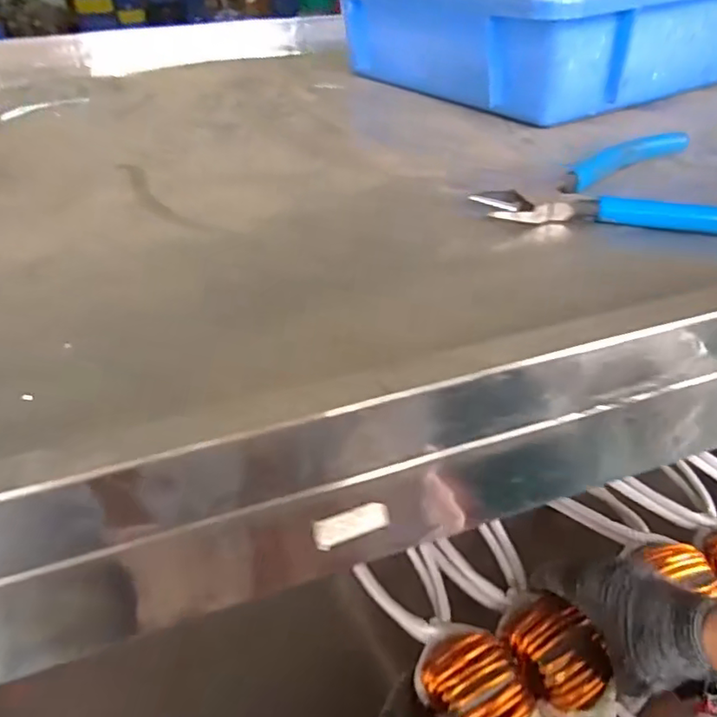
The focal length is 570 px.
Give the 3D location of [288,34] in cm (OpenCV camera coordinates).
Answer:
(-10.0, -46.8, 82.2)

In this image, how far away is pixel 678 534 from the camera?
500 mm

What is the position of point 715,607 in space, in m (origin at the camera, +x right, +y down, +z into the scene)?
(0.221, 0.154, 0.340)

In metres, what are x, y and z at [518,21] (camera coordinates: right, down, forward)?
(0.096, -0.201, 0.329)

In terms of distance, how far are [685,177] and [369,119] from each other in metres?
0.21

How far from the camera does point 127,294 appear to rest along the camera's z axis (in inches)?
9.09

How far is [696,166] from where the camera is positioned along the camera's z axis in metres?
0.30

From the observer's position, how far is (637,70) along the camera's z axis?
0.37 meters

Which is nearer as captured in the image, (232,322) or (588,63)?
(232,322)

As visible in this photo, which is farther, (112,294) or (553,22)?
(553,22)

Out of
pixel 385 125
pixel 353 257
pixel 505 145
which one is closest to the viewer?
pixel 353 257

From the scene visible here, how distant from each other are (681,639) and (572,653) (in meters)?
0.09

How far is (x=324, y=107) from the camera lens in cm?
43.5

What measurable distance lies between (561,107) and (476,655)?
381 mm

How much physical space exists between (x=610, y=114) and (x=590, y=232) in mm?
188

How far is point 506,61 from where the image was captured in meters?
0.35

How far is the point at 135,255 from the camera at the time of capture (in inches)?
10.24

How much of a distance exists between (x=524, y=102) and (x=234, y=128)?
20.1cm

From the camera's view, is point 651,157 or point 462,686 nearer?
point 651,157

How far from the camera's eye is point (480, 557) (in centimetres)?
53.7

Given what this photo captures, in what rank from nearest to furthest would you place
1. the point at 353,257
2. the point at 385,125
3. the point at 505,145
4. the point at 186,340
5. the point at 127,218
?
1. the point at 186,340
2. the point at 353,257
3. the point at 127,218
4. the point at 505,145
5. the point at 385,125

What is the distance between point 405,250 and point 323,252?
33 mm

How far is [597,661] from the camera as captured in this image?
406mm
